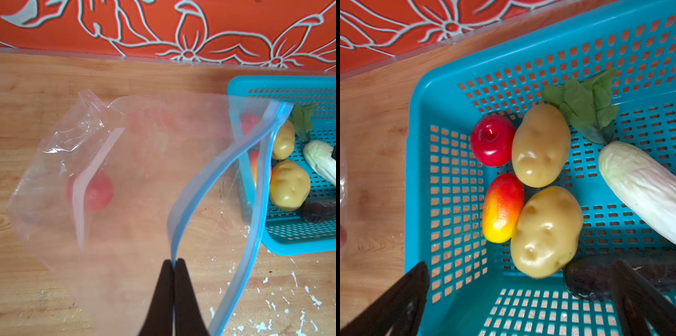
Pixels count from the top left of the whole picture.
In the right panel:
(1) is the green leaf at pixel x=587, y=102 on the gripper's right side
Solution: yes
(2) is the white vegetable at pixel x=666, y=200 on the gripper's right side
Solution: yes
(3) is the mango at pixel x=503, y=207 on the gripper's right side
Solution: no
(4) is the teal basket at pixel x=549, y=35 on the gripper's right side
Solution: yes
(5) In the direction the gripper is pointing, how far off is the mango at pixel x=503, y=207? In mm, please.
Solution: Roughly 107 mm ahead of the tips.
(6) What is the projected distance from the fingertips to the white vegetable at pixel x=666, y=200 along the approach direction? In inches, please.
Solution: Approx. 2.7 in.
